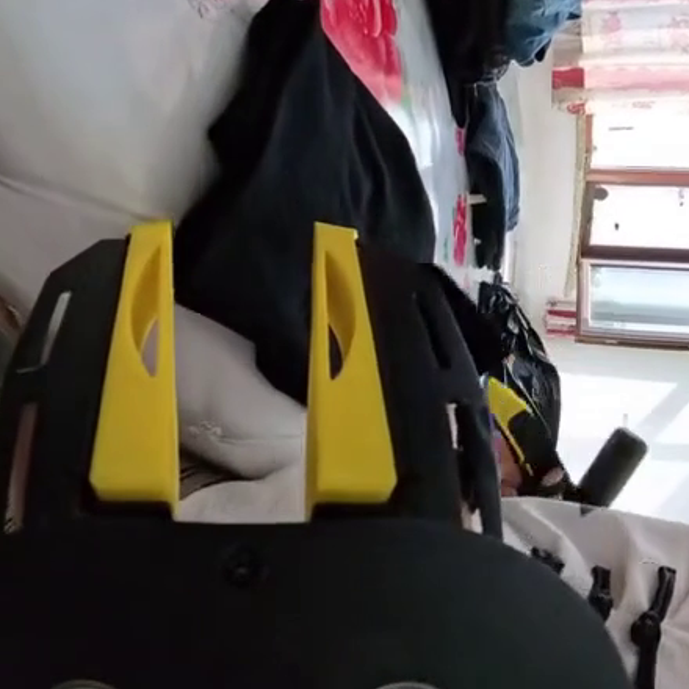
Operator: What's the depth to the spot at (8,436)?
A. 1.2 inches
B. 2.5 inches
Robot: B.
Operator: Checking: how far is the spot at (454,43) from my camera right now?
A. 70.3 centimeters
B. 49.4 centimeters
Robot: B.
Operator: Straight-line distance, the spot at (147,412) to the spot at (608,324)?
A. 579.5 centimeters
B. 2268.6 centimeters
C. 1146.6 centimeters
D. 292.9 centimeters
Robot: D.
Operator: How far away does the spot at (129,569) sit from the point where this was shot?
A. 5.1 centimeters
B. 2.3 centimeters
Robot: A.
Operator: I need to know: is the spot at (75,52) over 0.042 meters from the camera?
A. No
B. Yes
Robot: B.
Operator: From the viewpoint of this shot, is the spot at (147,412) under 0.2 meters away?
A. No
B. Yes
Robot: B.
